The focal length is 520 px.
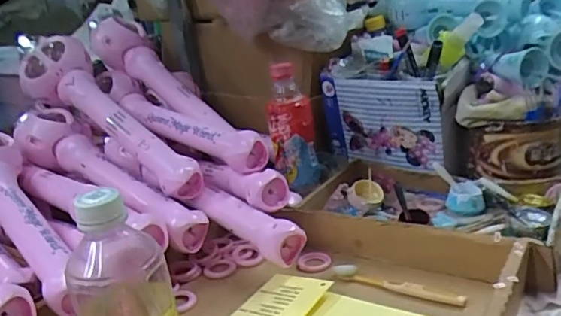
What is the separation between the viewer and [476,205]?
664 mm

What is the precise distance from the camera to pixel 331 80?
2.453 feet

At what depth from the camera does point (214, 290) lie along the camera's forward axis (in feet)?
1.844

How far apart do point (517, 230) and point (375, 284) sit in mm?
184

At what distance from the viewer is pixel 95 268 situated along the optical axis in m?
0.331

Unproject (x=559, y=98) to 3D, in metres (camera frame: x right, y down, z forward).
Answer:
(0.346, -0.074, 0.645)

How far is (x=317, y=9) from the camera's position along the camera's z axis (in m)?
0.724

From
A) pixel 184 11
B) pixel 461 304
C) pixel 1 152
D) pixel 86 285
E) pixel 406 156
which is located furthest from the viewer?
pixel 184 11

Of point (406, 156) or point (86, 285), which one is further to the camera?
point (406, 156)

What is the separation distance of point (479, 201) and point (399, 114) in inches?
5.95

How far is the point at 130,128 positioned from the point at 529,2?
1.922 ft

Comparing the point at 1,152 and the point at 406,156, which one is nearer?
the point at 1,152

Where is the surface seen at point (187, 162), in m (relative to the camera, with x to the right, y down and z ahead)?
(-0.109, 0.005, 0.613)

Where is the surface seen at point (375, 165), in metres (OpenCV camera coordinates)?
(0.139, 0.010, 0.761)

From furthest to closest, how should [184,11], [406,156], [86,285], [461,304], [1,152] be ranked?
[184,11] > [406,156] > [1,152] > [461,304] > [86,285]

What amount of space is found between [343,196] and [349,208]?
0.060 ft

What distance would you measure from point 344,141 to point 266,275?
28.4cm

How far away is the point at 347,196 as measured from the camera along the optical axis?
695mm

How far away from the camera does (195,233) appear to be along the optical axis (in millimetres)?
570

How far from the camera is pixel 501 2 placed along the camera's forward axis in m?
0.722

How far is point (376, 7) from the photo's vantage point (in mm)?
838

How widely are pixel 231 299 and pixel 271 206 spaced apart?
11.2 centimetres

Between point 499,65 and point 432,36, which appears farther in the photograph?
point 432,36
